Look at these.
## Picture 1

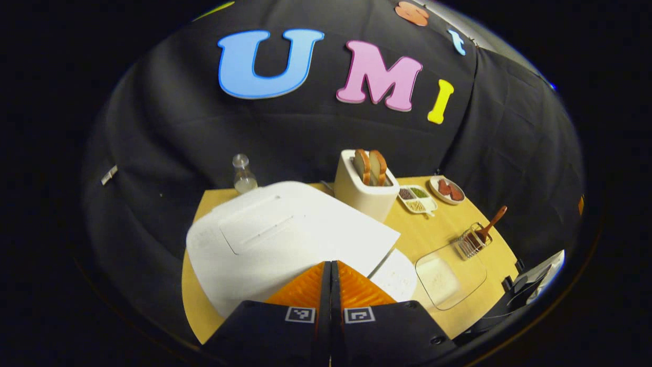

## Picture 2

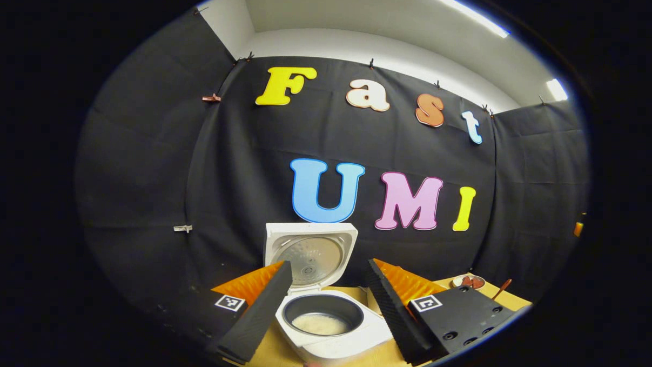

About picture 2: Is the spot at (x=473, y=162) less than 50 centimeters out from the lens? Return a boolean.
False
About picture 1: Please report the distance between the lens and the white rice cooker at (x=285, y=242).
18.1 centimeters
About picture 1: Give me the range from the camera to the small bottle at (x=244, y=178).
37.3 centimeters
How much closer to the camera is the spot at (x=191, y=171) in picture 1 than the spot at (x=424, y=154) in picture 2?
29.1 centimeters
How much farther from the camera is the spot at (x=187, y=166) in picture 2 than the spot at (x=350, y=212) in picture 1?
40.0 centimeters
